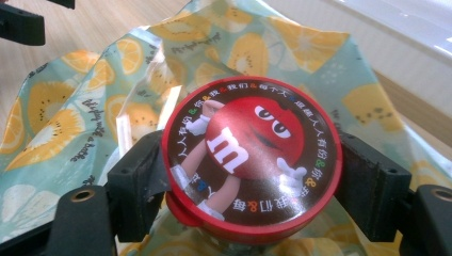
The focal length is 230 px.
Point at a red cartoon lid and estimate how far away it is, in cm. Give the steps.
Pixel: (251, 155)
Edges: (164, 160), (341, 160)
Size in the image = 341 - 164 = 177 px
True size: about 6.0 cm
Depth = focal length * true size / size in the image = 230 * 6.0 / 177 = 7.8 cm
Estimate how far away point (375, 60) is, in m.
0.181
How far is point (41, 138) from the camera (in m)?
0.127
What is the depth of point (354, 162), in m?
0.078
